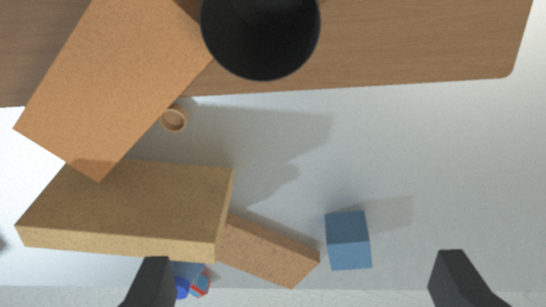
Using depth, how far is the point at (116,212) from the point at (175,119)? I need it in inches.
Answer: Roughly 5.2 in.
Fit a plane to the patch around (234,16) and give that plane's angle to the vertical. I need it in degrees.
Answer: Roughly 7 degrees.
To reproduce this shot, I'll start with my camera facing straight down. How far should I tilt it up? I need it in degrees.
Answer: Roughly 37 degrees.
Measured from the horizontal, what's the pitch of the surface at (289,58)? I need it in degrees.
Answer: Roughly 89 degrees.
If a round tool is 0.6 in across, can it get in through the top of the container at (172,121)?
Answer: Yes.
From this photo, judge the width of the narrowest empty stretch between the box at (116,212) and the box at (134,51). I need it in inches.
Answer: Roughly 0.4 in.
